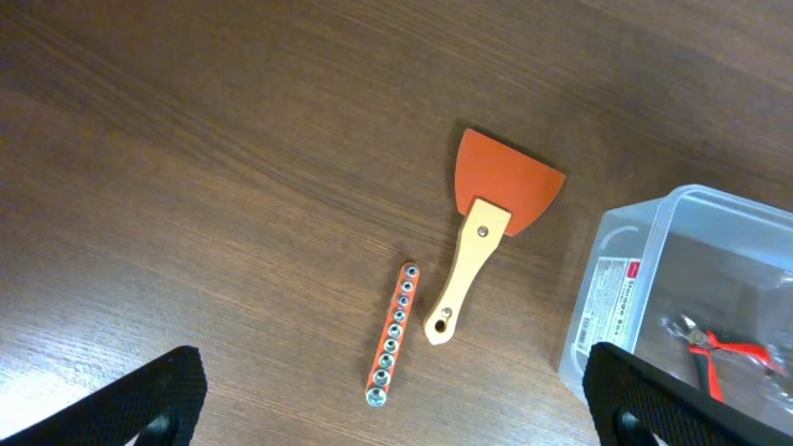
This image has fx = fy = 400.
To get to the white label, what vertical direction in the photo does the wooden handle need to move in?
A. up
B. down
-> B.
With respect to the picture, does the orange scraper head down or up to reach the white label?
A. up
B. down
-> B.
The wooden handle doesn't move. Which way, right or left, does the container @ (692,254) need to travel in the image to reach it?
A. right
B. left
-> B.
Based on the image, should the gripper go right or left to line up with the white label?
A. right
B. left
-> A.
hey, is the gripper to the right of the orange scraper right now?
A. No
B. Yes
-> A.
